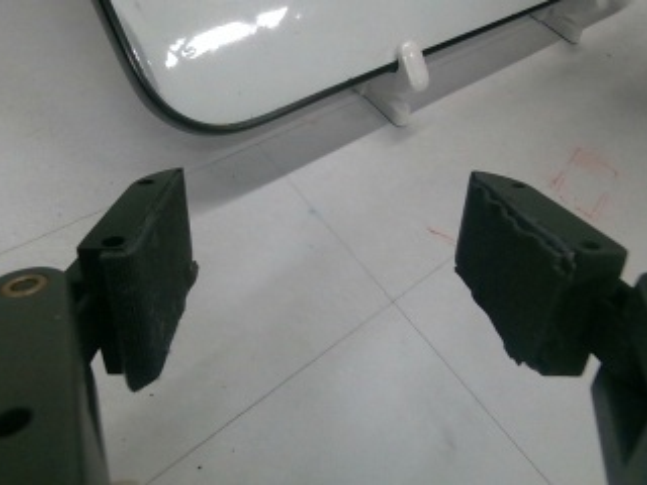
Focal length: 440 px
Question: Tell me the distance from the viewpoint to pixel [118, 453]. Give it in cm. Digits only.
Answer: 12.5

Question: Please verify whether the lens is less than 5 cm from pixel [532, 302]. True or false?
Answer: False.

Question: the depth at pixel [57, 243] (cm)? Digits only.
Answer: 15.4

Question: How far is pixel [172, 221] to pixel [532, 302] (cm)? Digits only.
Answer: 7.6

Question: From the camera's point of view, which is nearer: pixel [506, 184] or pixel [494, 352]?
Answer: pixel [506, 184]

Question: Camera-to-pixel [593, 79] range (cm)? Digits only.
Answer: 28.5

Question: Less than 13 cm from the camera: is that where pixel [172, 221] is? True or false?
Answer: True.

